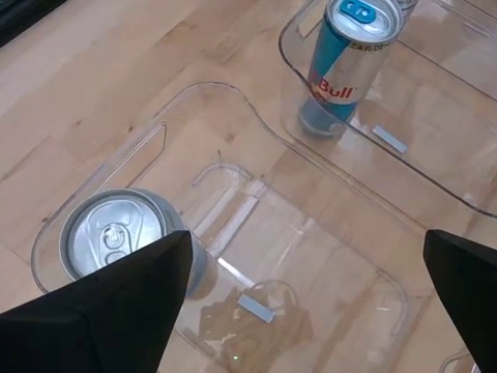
Q1. In the gripper's frame of reference, is the silver-topped soda can at <361, 22> up or down from the jaws' axis, and how much?
A1. Approximately 85 millimetres up.

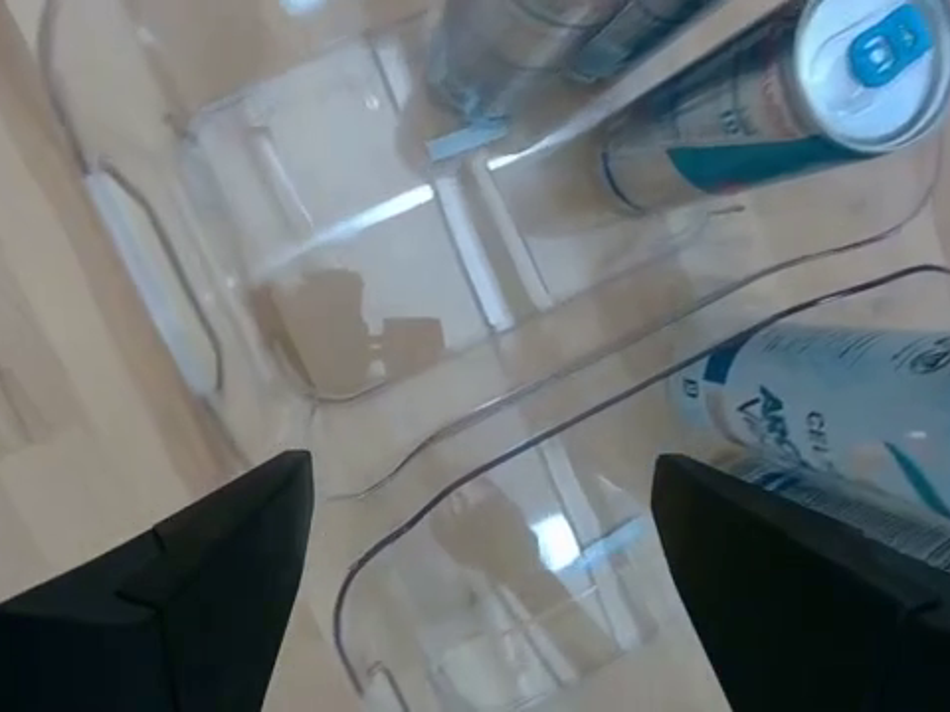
Q2. In the gripper's frame of reference, is the blue-topped can at <828, 88> up or down from the jaws' axis, and how much?
A2. Approximately 64 millimetres up.

